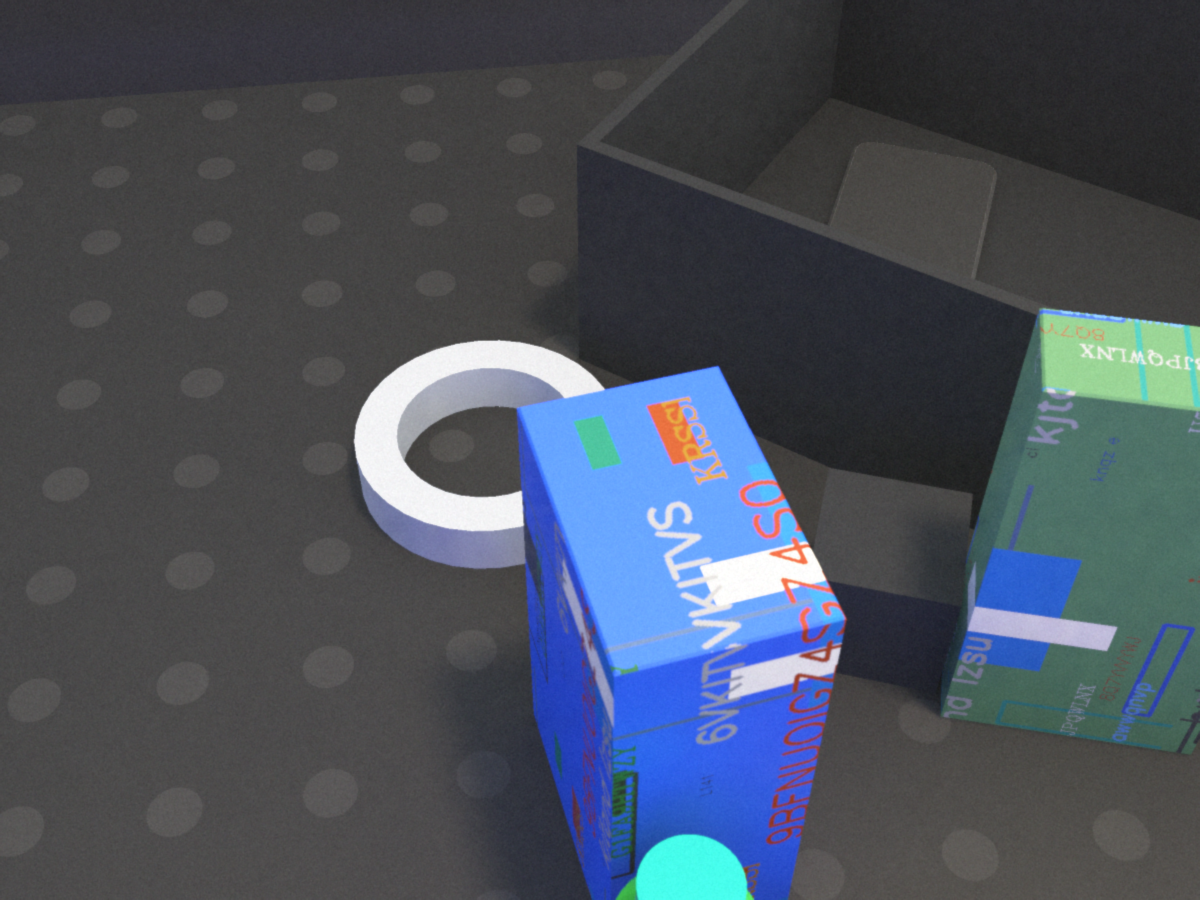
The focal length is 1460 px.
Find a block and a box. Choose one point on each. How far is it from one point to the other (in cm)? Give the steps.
Block: at (894, 574), depth ≈ 52.7 cm
Box: at (672, 629), depth ≈ 37.5 cm
Difference across the image ≈ 8.8 cm
Depth difference = 52.7 − 37.5 = 15.2 cm
Total distance = √(difference across the image² + depth difference²) = √(8.8² + 15.2²) = 17.6 cm
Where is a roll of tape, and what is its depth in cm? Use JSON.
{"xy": [430, 401], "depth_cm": 64.4}
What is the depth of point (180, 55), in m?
0.916
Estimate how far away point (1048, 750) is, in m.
0.540
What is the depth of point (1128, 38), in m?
0.710
